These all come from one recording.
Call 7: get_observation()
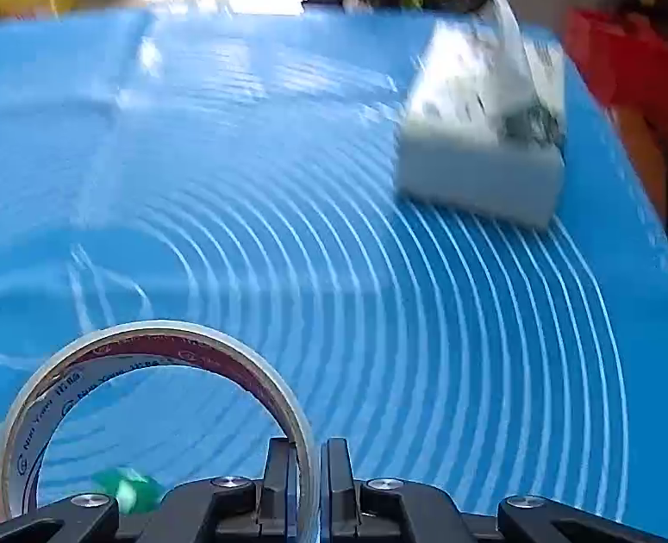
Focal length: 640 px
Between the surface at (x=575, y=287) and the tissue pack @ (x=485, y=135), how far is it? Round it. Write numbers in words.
nine centimetres
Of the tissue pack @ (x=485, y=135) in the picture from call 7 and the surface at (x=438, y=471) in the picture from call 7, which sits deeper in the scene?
the tissue pack @ (x=485, y=135) in the picture from call 7
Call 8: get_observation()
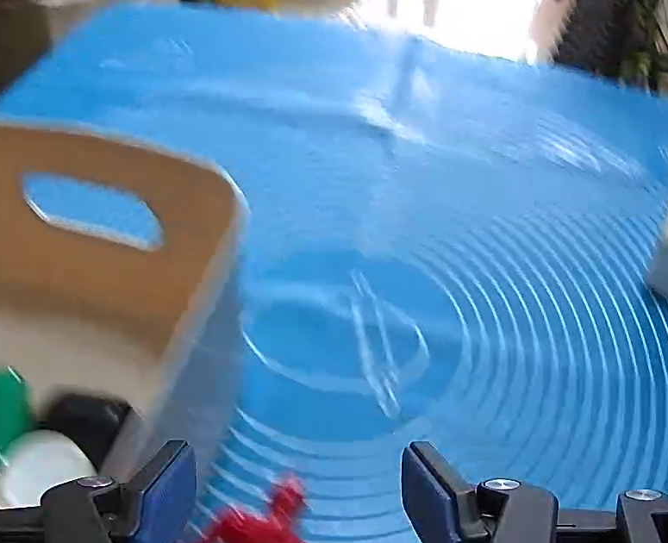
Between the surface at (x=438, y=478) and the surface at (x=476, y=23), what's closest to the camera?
the surface at (x=438, y=478)
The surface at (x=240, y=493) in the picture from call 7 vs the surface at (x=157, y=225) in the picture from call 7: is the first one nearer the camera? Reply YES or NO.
YES
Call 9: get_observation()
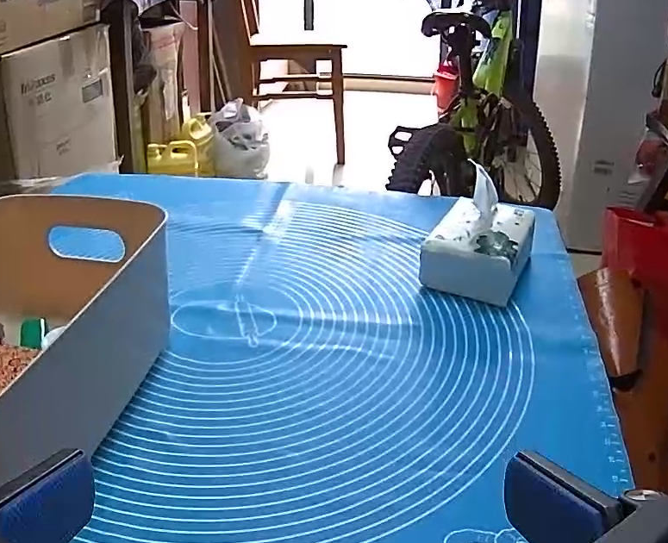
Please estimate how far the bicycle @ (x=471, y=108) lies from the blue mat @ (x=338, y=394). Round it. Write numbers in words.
eighty-nine centimetres
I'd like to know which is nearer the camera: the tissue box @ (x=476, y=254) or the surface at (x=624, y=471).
the surface at (x=624, y=471)
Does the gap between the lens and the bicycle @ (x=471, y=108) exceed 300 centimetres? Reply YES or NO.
NO
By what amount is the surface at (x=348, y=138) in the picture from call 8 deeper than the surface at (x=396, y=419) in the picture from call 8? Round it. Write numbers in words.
fifteen centimetres
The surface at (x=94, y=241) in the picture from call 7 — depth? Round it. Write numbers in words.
thirty-three centimetres
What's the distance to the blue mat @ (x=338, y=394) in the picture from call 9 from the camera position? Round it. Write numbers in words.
forty-nine centimetres
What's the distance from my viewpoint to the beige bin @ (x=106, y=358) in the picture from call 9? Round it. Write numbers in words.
forty-one centimetres
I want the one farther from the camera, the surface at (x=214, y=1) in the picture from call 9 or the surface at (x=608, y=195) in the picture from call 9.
the surface at (x=214, y=1) in the picture from call 9
